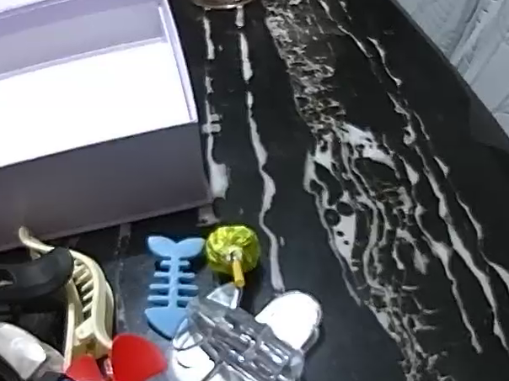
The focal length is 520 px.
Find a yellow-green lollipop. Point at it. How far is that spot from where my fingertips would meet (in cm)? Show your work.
Where the fingertips would meet: pixel (302, 367), depth: about 12.9 cm
Yellow-green lollipop: pixel (233, 250), depth: about 24.0 cm
Forward = object depth - fingertip depth = 24.0 - 12.9 = 11.1 cm
Right of the fingertips: about -3.1 cm
Down from the fingertips: about -2.5 cm
Total distance = sqrt(forward^2 + right^2 + down^2) = sqrt(11.1^2 + (-3.1)^2 + (-2.5)^2) = 11.8 cm
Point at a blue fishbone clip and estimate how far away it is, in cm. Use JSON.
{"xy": [168, 290], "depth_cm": 24.6}
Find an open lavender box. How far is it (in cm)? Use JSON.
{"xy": [40, 122], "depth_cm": 34.6}
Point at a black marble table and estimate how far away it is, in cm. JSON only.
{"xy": [351, 240], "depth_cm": 28.0}
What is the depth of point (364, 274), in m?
0.265
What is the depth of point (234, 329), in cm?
21.7
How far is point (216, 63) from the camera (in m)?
0.405
